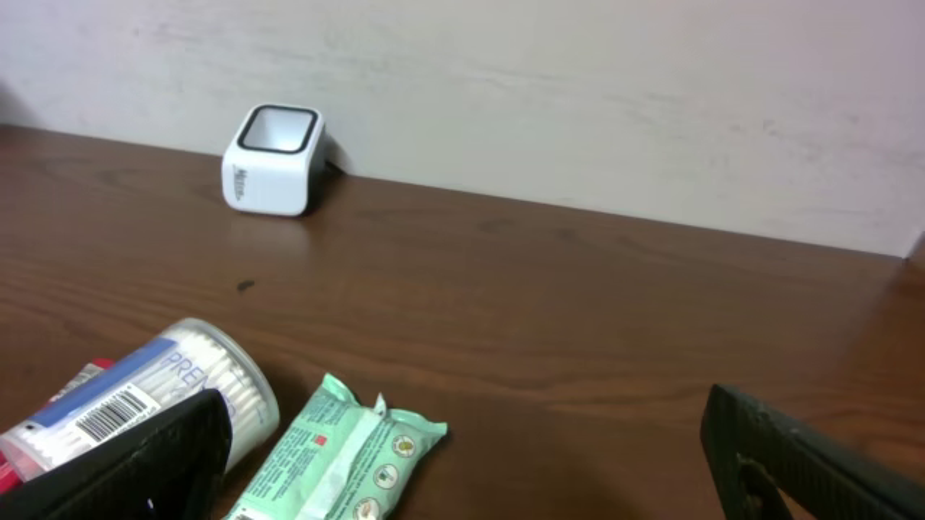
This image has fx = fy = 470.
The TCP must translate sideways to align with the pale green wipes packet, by 0.056 metres left.
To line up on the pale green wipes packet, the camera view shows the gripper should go down.
